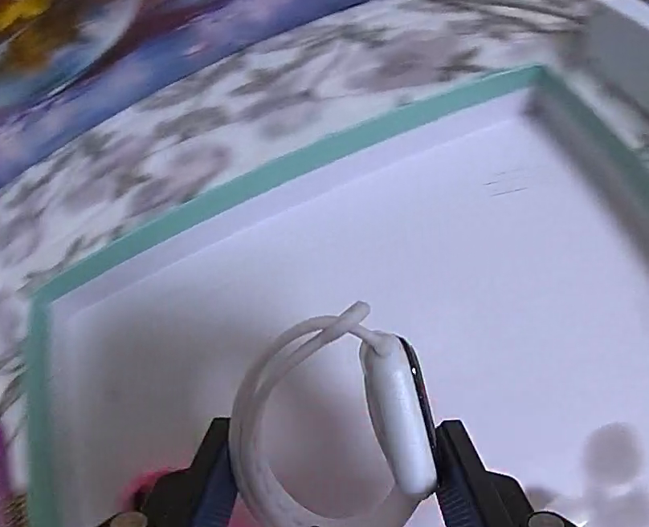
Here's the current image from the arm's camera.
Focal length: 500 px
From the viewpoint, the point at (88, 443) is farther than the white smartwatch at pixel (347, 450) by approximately 3.4 centimetres.
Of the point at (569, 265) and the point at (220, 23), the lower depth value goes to the point at (569, 265).
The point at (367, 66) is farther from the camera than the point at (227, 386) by 9.1 centimetres.
